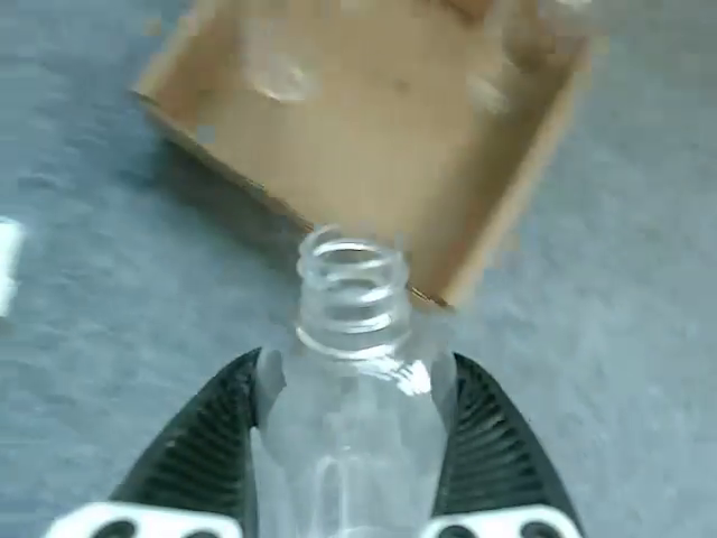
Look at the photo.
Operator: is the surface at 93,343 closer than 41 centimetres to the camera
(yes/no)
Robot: Yes.
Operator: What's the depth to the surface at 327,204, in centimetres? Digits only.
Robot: 24.8
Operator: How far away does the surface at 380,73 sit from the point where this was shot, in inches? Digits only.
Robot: 10.3
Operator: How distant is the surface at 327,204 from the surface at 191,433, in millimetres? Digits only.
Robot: 168
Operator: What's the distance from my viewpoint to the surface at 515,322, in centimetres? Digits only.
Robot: 25.7
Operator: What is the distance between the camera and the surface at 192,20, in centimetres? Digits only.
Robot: 20.6
